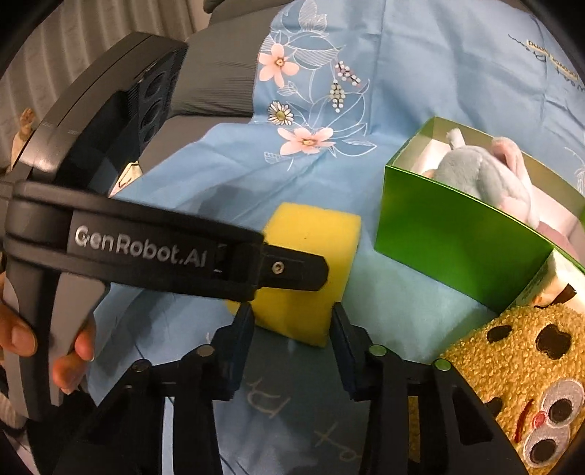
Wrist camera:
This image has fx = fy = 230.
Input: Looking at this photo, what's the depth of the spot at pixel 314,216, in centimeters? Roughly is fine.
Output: 15 cm
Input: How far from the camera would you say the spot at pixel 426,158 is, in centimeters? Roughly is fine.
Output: 23 cm
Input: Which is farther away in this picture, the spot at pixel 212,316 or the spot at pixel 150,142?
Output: The spot at pixel 150,142
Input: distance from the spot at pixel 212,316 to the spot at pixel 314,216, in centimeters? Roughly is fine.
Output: 10 cm
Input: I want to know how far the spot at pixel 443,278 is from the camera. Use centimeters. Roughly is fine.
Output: 13 cm
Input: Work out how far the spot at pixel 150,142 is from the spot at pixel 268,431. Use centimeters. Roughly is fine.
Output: 66 cm
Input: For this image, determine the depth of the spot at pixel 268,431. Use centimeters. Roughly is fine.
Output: 9 cm
